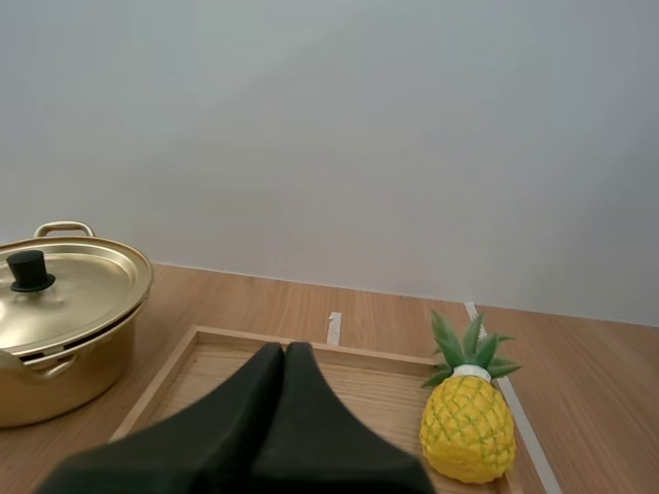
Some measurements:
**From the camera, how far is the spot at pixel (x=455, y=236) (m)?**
0.471m

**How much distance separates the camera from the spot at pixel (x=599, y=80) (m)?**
0.390m

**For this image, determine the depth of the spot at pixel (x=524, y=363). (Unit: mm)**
403mm

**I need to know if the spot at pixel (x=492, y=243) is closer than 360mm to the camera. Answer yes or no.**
no

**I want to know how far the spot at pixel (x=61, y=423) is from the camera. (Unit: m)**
0.286m

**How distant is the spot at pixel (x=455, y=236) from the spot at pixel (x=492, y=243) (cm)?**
4.5cm

